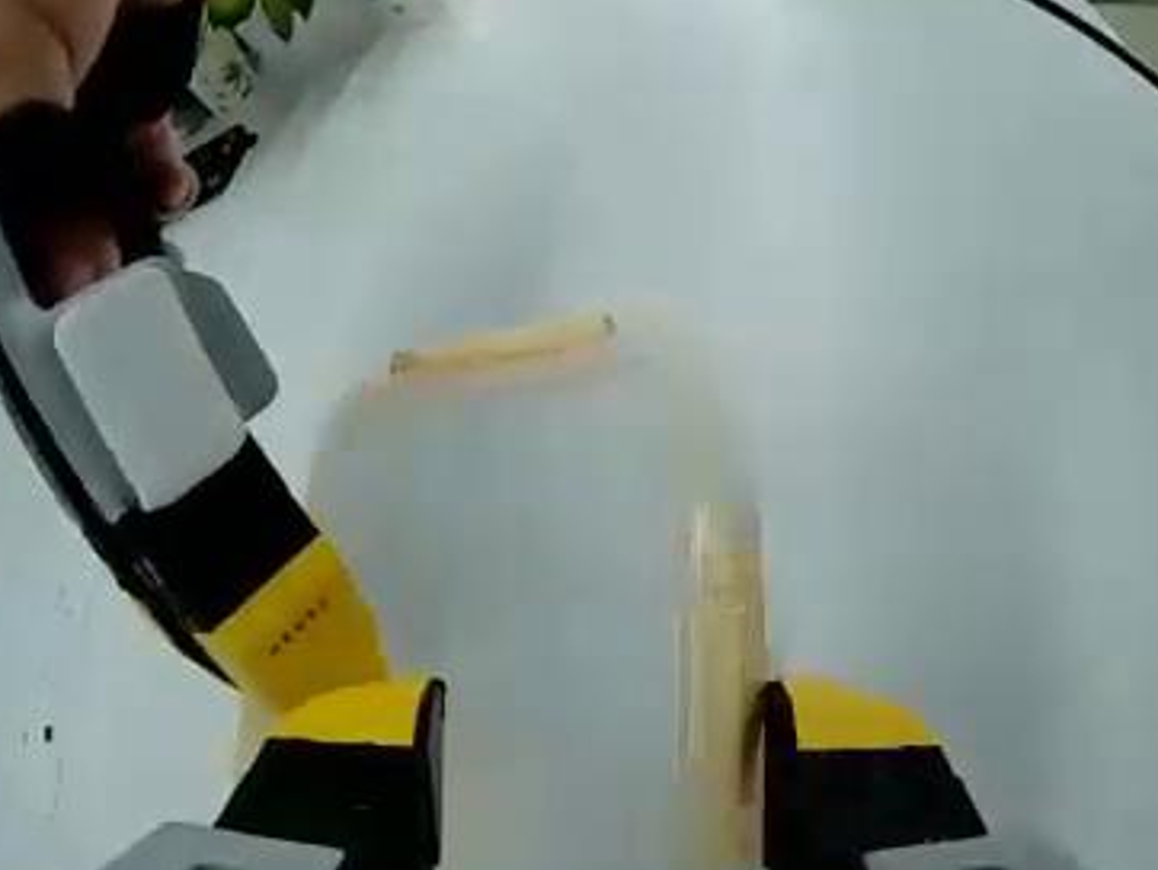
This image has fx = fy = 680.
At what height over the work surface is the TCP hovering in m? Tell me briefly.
The drop is 0.069 m.
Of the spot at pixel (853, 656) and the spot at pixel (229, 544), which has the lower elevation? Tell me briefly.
It's the spot at pixel (853, 656).
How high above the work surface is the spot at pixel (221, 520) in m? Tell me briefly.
It's 0.128 m up.
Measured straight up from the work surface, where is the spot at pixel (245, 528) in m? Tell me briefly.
It's 0.124 m up.
